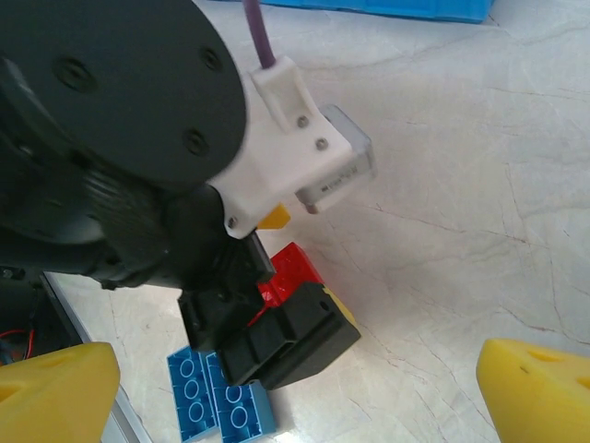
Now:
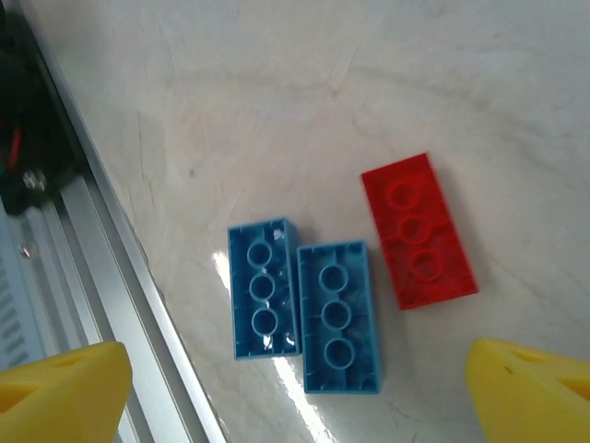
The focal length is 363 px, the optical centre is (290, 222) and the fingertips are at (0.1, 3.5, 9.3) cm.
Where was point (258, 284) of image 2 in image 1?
[189, 388]
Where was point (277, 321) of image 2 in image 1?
[203, 409]
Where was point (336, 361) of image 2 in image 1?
[239, 423]
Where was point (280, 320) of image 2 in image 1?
[205, 408]
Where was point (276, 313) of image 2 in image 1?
[201, 404]
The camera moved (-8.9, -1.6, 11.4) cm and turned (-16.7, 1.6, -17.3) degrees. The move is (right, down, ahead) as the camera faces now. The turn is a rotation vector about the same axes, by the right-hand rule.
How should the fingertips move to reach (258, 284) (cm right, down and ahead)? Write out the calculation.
Same point in image 1: (189, 388)
Lens distortion: small
Without the rotation = (189, 388) rotated by (16.7, -1.6, 17.3) degrees = (159, 239)
Parallax in x = 159 - 258 = -99 px
Pixels from centre = 159 - 290 = -131 px
Depth = (focal length × move right - pixels from centre × move ahead) / parallax = (363 × (-8.9) - (-131) × 11.4) / (-99) = (-3230.7 - (-1493.4)) / (-99) = -1737.3 / (-99) = 17.5 cm
Right of the camera = (x - centre x) × depth / focal length = (258 - 290) × 17.5 / 363 = -1.5 cm
Down from the camera = (y - centre y) × depth / focal length = (284 - 222) × 17.5 / 363 = 3.0 cm
Offset = (right, down, depth) - fingertips = (-1.5, 3.0, 17.5) - (0.1, 3.5, 9.3) = (-1.6, -0.5, 8.2) cm
Would closing now pinch that exact spot? no
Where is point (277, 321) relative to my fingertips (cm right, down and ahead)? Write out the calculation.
Same point in image 1: (203, 409)
Lens distortion: small
Without the rotation = (203, 409) rotated by (16.7, -1.6, 17.3) degrees = (168, 260)
Parallax in x = 168 - 277 = -109 px
Pixels from centre = 168 - 290 = -122 px
Depth = (focal length × move right - pixels from centre × move ahead) / parallax = (363 × (-8.9) - (-122) × 11.4) / (-109) = (-3230.7 - (-1390.8)) / (-109) = -1839.9 / (-109) = 16.9 cm
Right of the camera = (x - centre x) × depth / focal length = (277 - 290) × 16.9 / 363 = -0.6 cm
Down from the camera = (y - centre y) × depth / focal length = (321 - 222) × 16.9 / 363 = 4.6 cm
Offset = (right, down, depth) - fingertips = (-0.6, 4.6, 16.9) - (0.1, 3.5, 9.3) = (-0.7, 1.1, 7.6) cm
Would closing now pinch that exact spot? no
